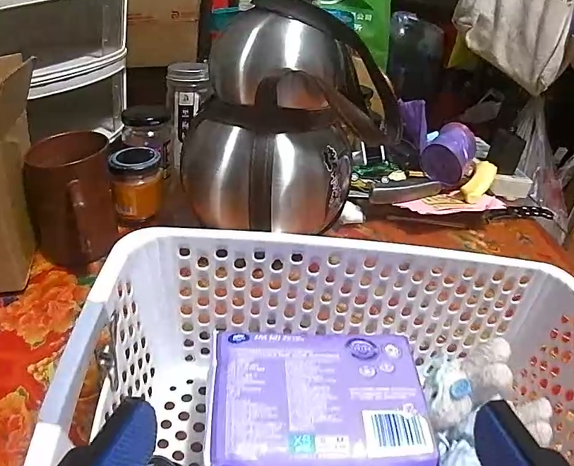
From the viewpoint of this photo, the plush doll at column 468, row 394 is 21.5 cm away.
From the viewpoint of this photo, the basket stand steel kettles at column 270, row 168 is 35.7 cm away.
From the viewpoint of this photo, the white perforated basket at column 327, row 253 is 26.2 cm away.
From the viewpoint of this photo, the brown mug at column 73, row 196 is 34.5 cm away.
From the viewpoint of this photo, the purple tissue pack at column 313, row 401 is 21.0 cm away.
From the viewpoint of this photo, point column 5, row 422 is 24.7 cm away.
